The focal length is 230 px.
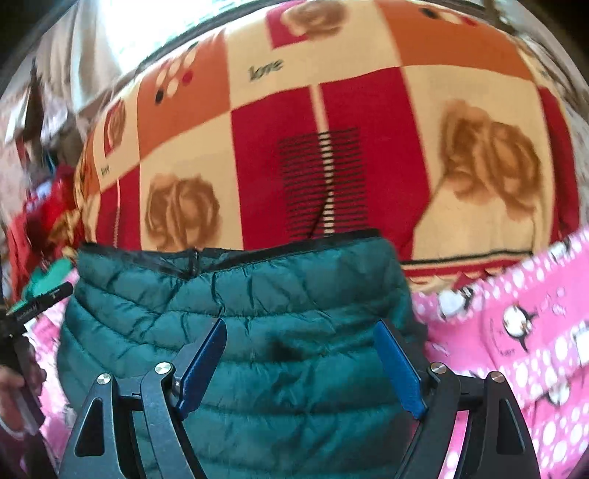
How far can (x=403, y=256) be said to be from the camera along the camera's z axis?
0.262m

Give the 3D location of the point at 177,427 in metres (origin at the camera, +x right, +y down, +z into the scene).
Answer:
(-0.035, 0.049, 0.046)

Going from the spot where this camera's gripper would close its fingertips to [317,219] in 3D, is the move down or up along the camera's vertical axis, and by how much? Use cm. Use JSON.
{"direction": "up", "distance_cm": 9.0}

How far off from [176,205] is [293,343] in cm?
32.3

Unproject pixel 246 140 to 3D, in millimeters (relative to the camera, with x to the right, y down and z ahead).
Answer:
(-72, -174, 289)

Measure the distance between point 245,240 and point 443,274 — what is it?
275 mm

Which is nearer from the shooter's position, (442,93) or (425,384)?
(425,384)

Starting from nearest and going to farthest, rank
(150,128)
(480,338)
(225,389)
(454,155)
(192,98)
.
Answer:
(225,389) → (480,338) → (454,155) → (192,98) → (150,128)

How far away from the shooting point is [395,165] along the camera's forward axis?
244mm

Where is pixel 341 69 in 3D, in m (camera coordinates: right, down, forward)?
(0.061, -0.261, 0.221)

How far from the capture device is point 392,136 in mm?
235

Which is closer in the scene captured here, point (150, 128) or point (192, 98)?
point (192, 98)

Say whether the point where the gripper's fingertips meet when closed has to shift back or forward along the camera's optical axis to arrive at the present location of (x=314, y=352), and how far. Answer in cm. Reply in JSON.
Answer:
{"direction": "forward", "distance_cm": 3.0}

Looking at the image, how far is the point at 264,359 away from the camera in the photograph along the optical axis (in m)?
0.159

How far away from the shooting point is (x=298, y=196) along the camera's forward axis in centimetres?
28.7

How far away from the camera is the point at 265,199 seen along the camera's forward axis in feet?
0.987

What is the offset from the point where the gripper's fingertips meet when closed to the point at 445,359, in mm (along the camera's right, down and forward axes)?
(163, 71, 64)

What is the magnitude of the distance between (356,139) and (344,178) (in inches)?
2.20

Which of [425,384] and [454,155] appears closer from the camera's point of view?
[425,384]

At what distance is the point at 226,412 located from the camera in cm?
13.1

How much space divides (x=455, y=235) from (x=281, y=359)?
251 mm

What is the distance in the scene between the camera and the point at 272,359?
0.159 m

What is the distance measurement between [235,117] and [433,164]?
11.24 inches

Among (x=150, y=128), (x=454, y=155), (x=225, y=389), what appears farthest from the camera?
(x=150, y=128)

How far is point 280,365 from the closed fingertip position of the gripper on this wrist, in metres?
0.050

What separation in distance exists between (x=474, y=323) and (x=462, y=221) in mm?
128

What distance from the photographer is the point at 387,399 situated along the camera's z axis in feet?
0.417
